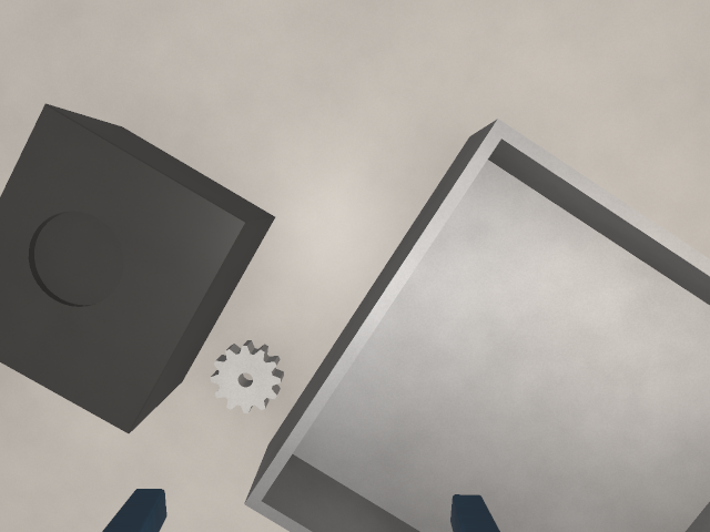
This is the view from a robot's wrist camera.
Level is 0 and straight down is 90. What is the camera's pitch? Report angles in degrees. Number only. 82
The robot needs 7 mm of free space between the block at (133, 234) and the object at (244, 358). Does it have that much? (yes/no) yes
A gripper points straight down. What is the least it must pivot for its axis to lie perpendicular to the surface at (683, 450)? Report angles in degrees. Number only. 0
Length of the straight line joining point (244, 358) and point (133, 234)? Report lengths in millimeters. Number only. 85
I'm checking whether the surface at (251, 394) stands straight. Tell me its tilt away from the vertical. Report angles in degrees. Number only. 90
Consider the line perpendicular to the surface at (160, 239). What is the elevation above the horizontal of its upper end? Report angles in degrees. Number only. 90
